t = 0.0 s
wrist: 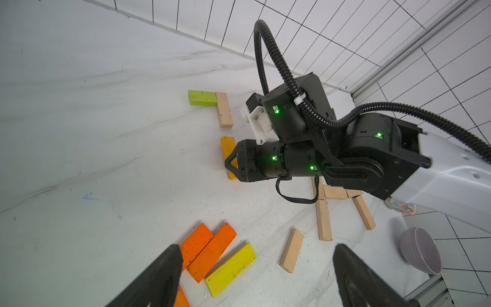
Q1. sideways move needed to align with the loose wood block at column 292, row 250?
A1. Right: 7.7 centimeters.

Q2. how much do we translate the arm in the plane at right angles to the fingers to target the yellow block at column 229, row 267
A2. Left: 4.1 centimeters, then down: 20.2 centimeters.

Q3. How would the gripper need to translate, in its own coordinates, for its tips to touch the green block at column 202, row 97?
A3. Left: 11.7 centimeters, then up: 1.8 centimeters, then forward: 34.4 centimeters.

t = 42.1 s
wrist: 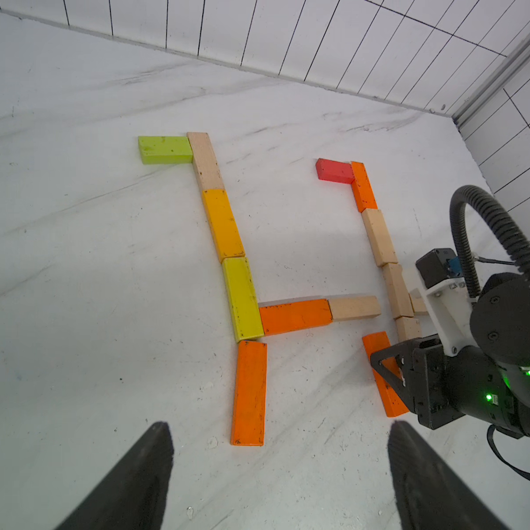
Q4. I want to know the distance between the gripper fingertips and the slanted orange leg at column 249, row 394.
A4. 20.5 centimeters.

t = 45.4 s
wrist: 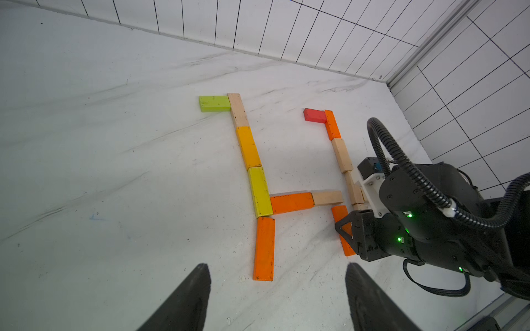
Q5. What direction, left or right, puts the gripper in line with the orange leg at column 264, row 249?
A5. Left.

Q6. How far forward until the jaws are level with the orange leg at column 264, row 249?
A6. 14.7 centimeters.

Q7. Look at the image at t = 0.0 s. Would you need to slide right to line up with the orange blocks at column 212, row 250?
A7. Nope.

